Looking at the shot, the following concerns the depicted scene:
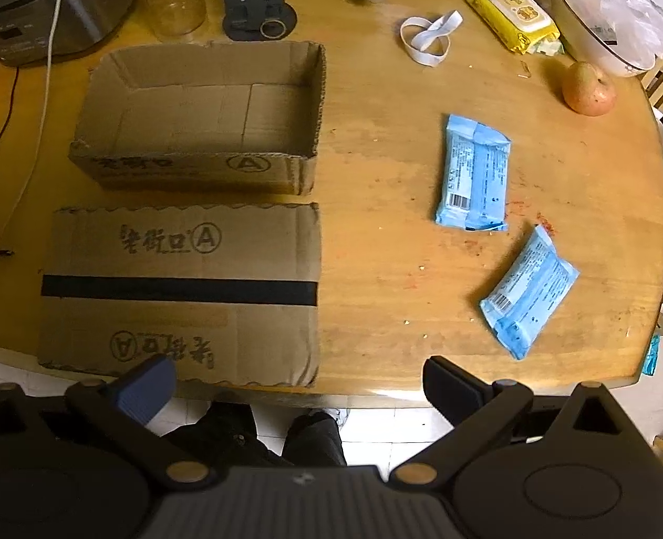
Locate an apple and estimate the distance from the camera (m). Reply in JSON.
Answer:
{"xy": [588, 86], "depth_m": 0.374}

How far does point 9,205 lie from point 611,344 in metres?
0.75

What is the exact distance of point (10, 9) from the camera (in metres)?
0.24

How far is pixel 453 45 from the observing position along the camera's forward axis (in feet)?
1.42

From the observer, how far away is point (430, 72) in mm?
421

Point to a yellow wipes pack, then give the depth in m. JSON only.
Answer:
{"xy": [510, 16], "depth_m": 0.410}

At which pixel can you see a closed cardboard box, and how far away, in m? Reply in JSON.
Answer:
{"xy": [181, 289], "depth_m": 0.267}

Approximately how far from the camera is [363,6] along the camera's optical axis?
1.424 ft

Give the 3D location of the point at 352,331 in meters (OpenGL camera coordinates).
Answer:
(0.020, -0.057, -0.360)

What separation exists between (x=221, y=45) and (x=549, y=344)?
1.510 feet

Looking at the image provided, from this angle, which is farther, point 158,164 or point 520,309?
point 520,309

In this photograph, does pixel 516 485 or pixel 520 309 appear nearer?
pixel 516 485

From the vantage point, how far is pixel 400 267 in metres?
0.37

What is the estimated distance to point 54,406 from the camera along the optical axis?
0.07 meters

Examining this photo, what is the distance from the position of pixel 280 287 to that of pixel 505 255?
25.0cm

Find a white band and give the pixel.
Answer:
(428, 33)

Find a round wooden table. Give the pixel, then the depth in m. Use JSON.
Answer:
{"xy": [382, 247], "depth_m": 0.376}

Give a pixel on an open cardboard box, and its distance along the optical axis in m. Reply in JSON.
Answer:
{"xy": [203, 120], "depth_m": 0.380}

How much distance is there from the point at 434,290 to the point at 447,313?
26mm

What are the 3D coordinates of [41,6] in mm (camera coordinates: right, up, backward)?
(-302, 284, -256)

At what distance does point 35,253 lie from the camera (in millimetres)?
343

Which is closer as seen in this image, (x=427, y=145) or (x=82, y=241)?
(x=82, y=241)

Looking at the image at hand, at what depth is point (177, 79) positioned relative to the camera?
14.71 inches
